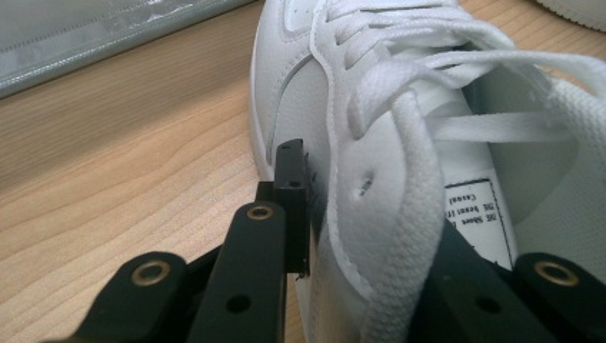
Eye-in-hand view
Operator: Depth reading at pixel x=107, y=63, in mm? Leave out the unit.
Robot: 180
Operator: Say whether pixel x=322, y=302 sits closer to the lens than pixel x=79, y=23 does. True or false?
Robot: True.
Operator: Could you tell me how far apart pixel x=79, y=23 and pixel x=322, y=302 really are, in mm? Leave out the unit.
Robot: 213
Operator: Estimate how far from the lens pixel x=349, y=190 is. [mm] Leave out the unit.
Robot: 73
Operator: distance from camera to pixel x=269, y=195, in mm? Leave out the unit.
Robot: 92
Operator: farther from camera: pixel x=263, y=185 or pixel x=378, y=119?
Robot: pixel x=263, y=185
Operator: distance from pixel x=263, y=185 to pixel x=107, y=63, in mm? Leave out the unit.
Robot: 148
